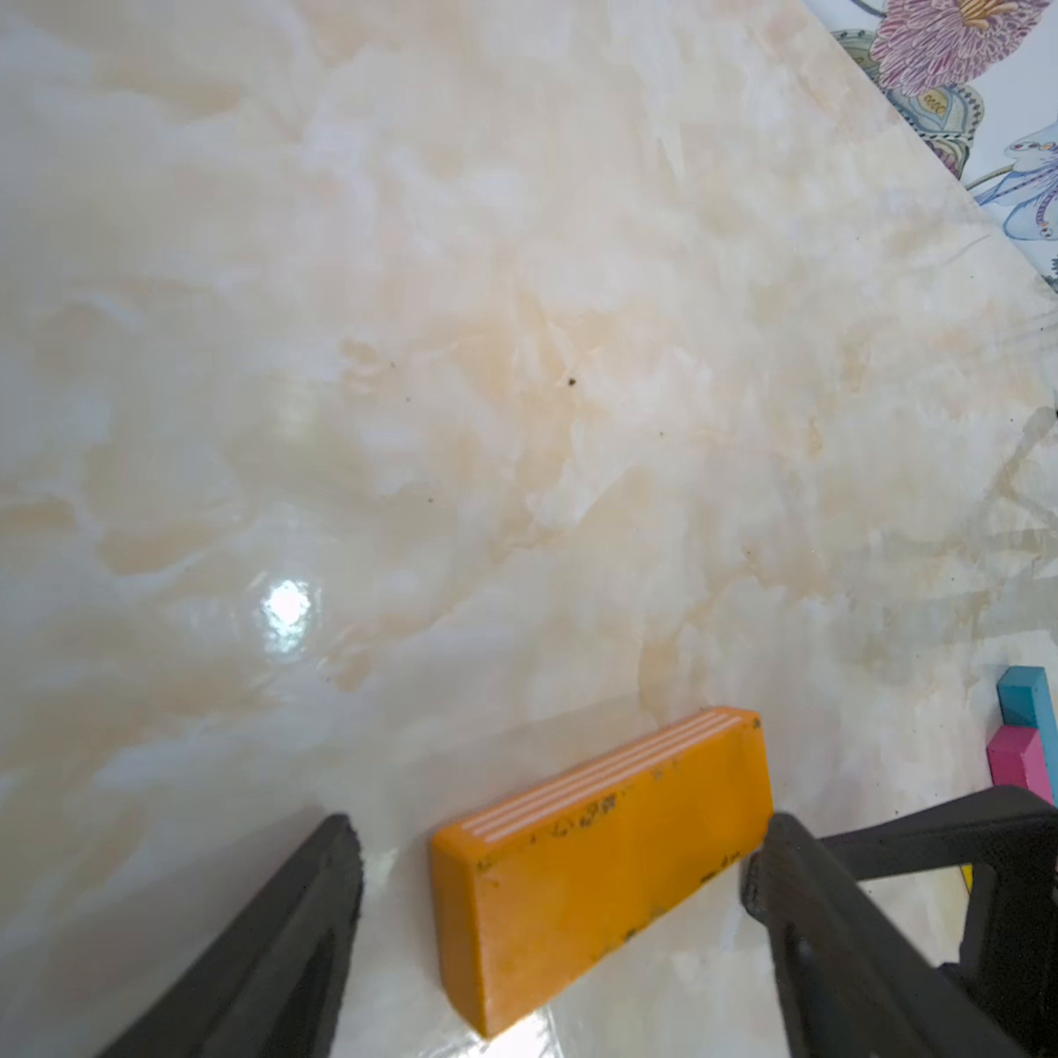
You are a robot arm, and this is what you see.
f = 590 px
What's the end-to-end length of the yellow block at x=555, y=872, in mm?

86 mm

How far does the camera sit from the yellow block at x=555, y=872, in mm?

106 mm

